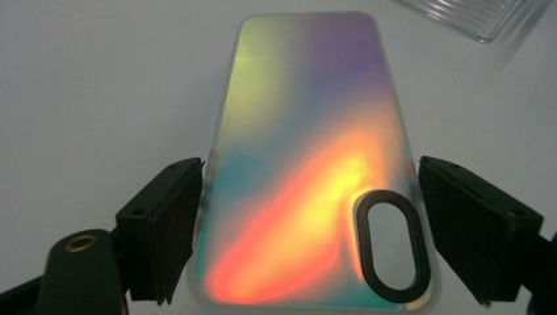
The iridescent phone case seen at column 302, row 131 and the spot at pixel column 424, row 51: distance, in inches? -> 7.3
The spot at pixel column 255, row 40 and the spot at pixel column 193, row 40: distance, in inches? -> 4.6
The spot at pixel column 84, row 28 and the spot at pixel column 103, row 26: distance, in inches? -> 0.6
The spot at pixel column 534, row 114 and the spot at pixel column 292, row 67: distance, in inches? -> 7.4
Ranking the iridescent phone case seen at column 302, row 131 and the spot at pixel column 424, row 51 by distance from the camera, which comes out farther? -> spot at pixel column 424, row 51
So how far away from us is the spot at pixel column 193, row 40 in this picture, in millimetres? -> 234
